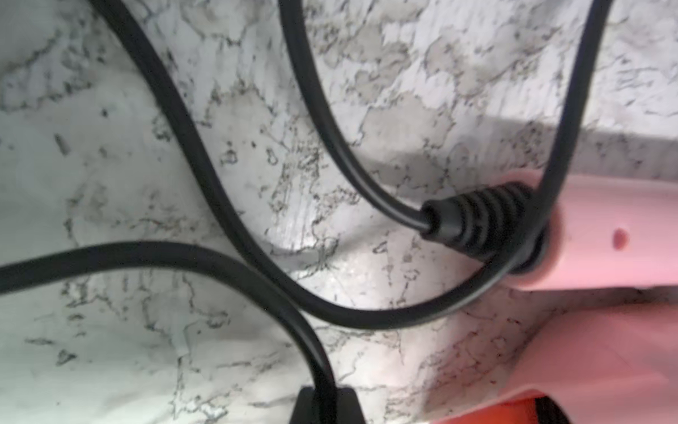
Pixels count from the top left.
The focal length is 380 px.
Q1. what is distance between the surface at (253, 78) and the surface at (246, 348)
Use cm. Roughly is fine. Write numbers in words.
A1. seven centimetres

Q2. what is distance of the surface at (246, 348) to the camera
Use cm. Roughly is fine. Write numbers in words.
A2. eleven centimetres

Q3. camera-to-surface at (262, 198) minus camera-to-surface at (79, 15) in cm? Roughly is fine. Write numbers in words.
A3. three centimetres

